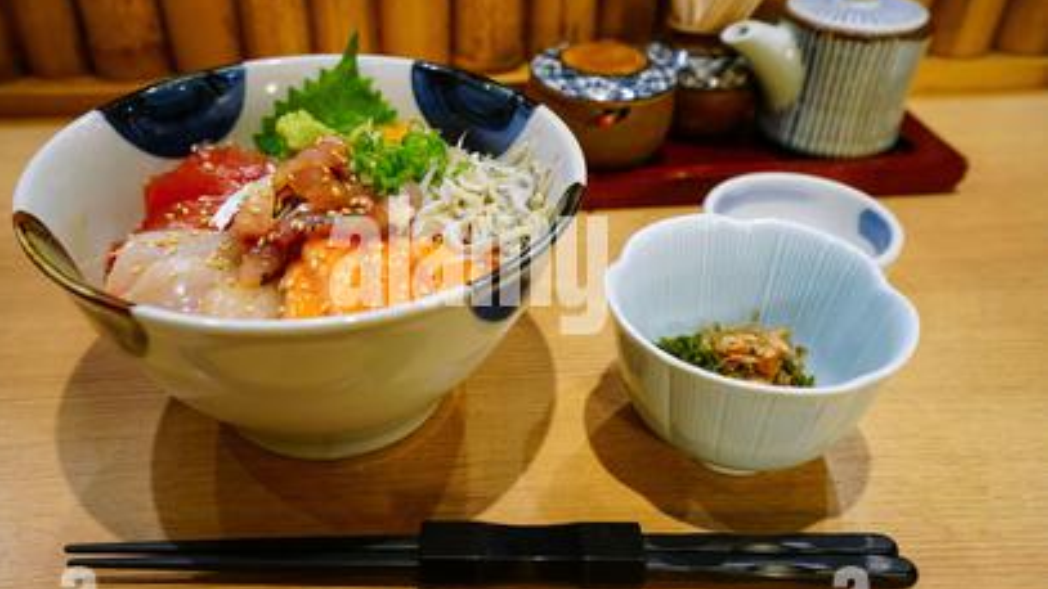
the depth at the ceramic teapot at (835, 68)? -> Around 48.0 cm.
Of the small white bowl at (732, 294) and the spot at (539, 551), which is a longer way from the camera? -> The small white bowl at (732, 294).
The small white bowl at (732, 294) from the black chopstick at (521, 554), distance? -> Around 13.2 cm.
How far back from the lens is the black chopstick at (521, 554)? -> Around 29.0 cm.
